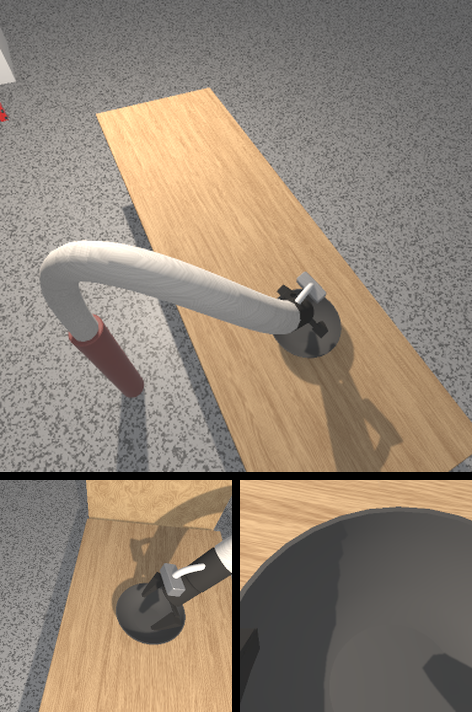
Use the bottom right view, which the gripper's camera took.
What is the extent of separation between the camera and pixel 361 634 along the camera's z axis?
0.210 meters

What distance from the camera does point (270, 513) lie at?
242mm

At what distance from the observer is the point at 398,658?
205 millimetres

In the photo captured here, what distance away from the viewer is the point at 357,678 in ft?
0.661

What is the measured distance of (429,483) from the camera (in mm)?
248
